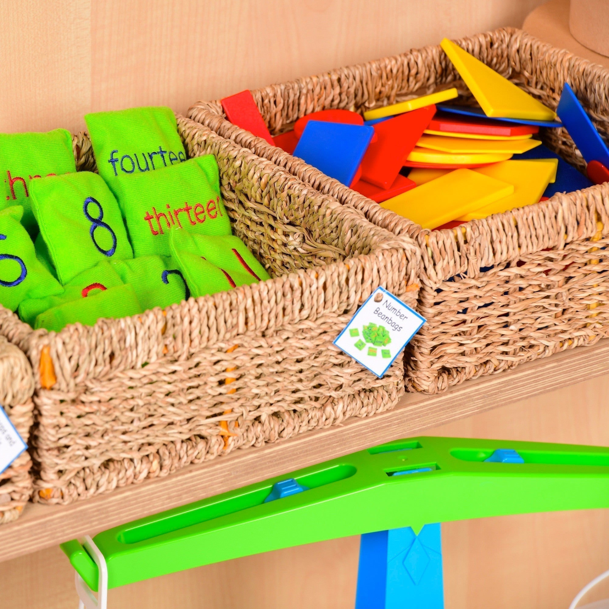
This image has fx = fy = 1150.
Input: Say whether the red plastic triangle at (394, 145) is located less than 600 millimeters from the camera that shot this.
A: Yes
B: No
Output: B
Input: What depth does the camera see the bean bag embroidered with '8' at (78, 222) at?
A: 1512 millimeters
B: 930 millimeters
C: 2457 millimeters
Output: B
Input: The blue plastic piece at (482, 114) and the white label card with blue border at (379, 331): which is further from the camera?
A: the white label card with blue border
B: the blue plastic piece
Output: B
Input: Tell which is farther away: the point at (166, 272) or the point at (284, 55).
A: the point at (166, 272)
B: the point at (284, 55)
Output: B
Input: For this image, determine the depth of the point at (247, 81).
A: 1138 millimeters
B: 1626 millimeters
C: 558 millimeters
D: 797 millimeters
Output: A
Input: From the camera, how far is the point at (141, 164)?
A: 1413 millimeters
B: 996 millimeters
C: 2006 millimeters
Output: B
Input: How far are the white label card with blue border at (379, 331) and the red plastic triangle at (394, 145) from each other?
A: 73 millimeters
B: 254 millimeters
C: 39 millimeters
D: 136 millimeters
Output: B
